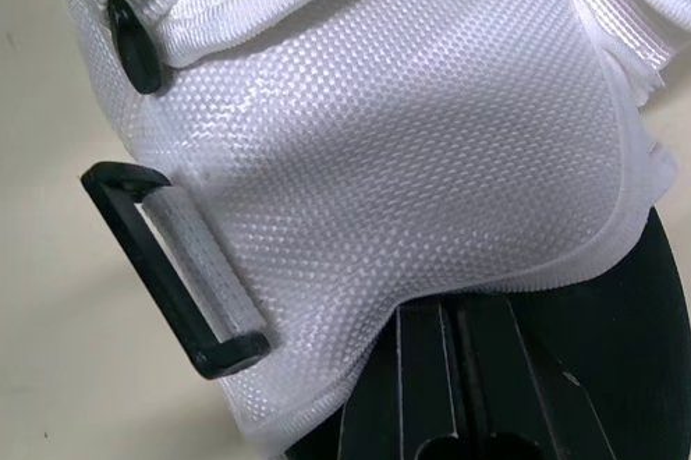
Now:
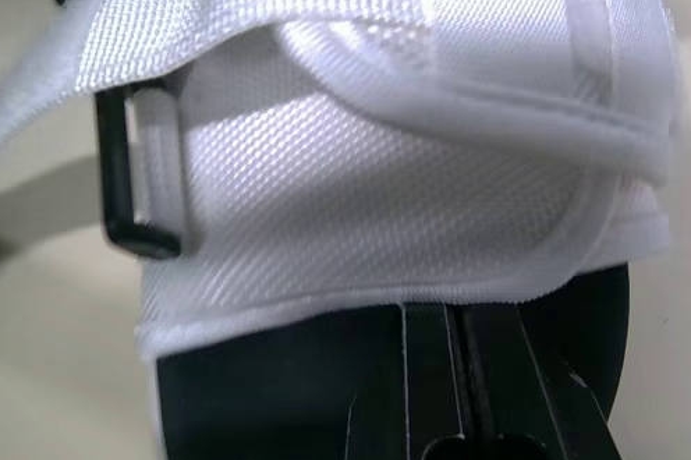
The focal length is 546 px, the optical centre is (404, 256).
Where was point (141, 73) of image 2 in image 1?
moved
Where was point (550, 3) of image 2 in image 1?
out of view
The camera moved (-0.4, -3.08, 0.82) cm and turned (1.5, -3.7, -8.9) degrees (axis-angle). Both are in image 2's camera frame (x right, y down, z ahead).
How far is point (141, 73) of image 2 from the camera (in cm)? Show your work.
Match in image 1: it moved, so can't triangulate
Depth by eye: about 7.1 cm
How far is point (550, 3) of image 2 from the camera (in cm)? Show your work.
Match in image 1: out of view, so can't triangulate
Depth by eye: about 7.6 cm
